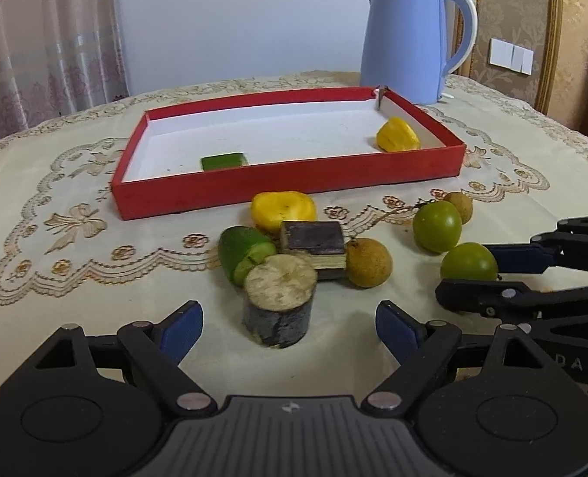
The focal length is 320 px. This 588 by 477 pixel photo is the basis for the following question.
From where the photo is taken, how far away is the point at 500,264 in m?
0.172

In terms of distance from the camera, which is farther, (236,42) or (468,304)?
(236,42)

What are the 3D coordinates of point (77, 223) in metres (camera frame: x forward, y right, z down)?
(0.232, -0.184, -0.011)

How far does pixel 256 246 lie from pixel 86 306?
11.5cm

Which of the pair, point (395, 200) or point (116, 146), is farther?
point (116, 146)

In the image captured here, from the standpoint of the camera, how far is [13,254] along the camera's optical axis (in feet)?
0.654

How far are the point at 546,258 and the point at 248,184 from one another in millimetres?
210

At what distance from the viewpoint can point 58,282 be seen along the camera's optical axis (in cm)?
18.2

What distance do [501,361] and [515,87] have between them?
116.0cm

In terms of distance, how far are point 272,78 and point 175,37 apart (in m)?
0.704

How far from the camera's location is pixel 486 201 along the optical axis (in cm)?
26.2

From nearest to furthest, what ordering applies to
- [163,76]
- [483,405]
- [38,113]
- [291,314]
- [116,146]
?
1. [483,405]
2. [291,314]
3. [116,146]
4. [38,113]
5. [163,76]

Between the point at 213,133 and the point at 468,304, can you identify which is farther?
the point at 213,133

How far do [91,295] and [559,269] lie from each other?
336 mm

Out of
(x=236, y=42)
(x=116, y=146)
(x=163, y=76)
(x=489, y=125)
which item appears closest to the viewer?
(x=116, y=146)

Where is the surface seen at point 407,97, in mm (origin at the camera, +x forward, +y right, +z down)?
(493, 194, -238)

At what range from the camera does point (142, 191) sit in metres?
0.223

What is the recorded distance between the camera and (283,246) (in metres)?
0.175

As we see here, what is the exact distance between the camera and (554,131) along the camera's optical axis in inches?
18.19

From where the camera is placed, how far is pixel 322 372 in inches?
5.73

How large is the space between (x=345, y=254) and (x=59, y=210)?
26.0 cm

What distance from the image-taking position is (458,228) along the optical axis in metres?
0.198

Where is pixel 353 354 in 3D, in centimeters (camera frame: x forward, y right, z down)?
(15.3, 3.0, 5.8)
